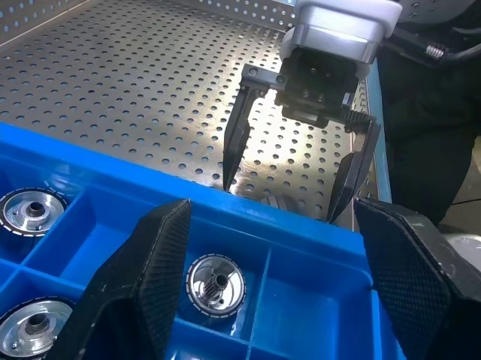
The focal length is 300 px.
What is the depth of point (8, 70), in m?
0.30
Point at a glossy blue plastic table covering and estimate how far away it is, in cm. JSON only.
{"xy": [311, 307], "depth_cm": 17.8}
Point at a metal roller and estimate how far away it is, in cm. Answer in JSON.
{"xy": [214, 298], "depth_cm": 15.5}
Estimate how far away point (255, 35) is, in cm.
46.9
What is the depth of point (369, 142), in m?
0.19
